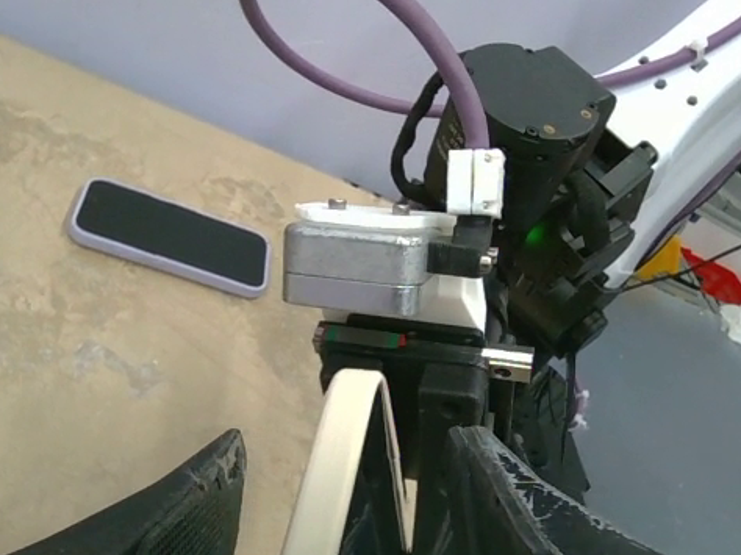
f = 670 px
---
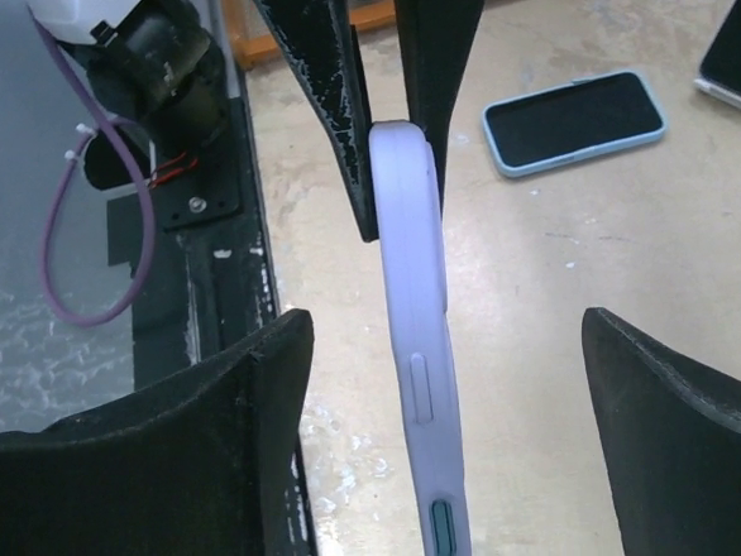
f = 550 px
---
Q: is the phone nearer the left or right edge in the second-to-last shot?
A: left
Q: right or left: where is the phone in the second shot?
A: right
